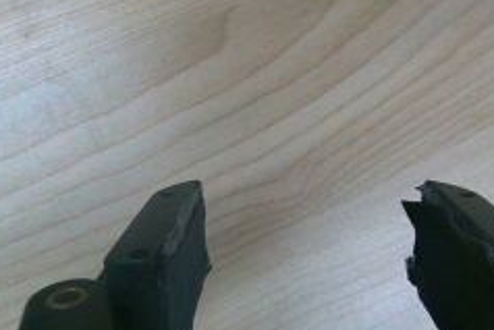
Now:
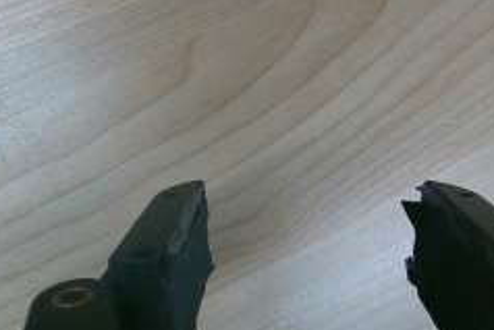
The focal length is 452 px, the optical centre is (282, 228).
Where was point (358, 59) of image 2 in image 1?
[383, 32]
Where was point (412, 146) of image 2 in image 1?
[435, 116]
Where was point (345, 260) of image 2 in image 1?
[369, 223]
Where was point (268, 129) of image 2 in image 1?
[297, 95]
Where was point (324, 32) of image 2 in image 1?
[352, 6]
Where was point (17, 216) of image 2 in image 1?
[60, 168]
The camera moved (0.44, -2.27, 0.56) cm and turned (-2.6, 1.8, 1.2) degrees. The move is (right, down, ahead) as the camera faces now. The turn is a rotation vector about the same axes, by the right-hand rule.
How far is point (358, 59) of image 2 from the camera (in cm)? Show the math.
Match in image 1: (383, 32)
Lens distortion: small
With the camera's turn undone = (383, 32) rotated by (2.6, -1.8, -1.2) degrees = (366, 7)
Parallax in y = 7 - 59 = -52 px
Pixels from centre = 7 - 228 = -221 px
Depth = (focal length × move down - pixels from centre × move ahead) / parallax = (452 × (-2.27) - (-221) × 0.56) / (-52) = (-1026.04 - (-123.76)) / (-52) = -902.28 / (-52) = 17.4 cm
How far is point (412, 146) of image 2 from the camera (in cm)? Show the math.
Match in image 1: (435, 116)
Lens distortion: small
With the camera's turn undone = (435, 116) rotated by (2.6, -1.8, -1.2) degrees = (419, 92)
Parallax in y = 92 - 146 = -54 px
Pixels from centre = 92 - 228 = -136 px
Depth = (focal length × move down - pixels from centre × move ahead) / parallax = (452 × (-2.27) - (-136) × 0.56) / (-54) = (-1026.04 - (-76.16)) / (-54) = -949.88 / (-54) = 17.6 cm
